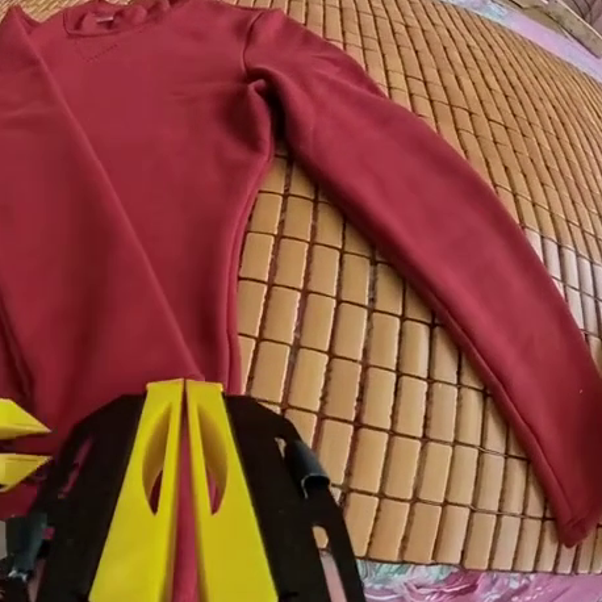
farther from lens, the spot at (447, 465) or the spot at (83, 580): The spot at (447, 465).
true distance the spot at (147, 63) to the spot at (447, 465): 488mm.
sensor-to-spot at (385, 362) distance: 265mm.
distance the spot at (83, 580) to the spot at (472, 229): 358mm.
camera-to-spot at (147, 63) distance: 367mm.
